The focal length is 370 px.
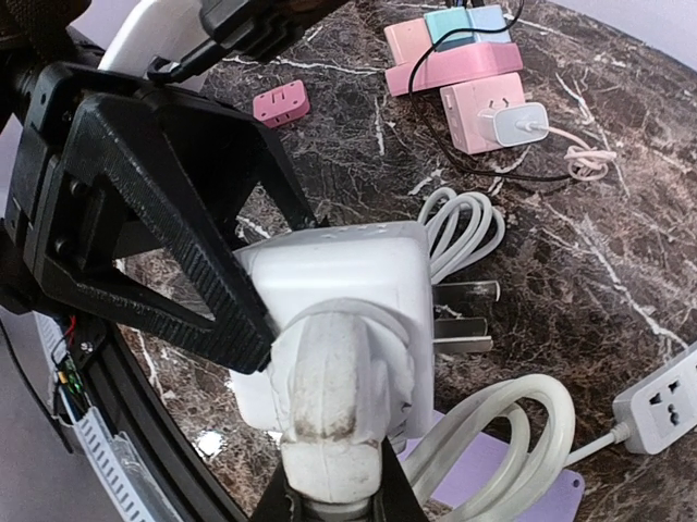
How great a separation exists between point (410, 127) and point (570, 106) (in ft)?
0.579

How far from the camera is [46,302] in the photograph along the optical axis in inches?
12.97

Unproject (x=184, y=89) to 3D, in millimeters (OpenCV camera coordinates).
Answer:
(-63, -71, 133)

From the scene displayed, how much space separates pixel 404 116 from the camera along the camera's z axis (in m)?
0.363

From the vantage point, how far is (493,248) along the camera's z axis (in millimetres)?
280

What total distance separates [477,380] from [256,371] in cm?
20.5

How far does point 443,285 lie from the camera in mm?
282

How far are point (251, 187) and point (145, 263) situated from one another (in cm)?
29.0

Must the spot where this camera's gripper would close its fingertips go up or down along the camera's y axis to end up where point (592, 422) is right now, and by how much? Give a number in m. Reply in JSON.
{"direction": "down", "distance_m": 0.065}

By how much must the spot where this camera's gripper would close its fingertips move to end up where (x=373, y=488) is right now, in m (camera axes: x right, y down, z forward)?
(0.006, -0.007, -0.029)

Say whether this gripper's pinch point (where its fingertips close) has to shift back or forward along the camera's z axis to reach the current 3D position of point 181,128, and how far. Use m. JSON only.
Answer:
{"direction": "forward", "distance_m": 0.023}

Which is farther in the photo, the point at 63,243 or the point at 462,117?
the point at 462,117

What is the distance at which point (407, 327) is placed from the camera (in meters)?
0.087

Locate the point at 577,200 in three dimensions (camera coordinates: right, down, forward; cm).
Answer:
(20.9, -5.3, 27.7)

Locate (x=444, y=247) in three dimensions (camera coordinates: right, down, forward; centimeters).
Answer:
(7.9, -1.1, 27.1)

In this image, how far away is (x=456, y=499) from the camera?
0.192 m

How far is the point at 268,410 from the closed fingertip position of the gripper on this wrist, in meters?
0.023

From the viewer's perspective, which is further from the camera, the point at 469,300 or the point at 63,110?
the point at 469,300

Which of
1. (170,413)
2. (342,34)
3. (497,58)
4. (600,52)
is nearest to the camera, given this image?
(497,58)

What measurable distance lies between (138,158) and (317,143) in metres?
0.318

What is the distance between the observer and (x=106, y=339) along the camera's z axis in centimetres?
35.2

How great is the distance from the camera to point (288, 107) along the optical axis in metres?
0.393

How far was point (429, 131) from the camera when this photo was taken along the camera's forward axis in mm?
315

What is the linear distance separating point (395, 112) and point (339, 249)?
1.066 feet

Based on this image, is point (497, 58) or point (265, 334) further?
point (497, 58)

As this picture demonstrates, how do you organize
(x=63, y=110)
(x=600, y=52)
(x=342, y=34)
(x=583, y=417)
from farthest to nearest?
1. (x=342, y=34)
2. (x=600, y=52)
3. (x=583, y=417)
4. (x=63, y=110)

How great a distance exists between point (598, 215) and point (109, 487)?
1.756 feet
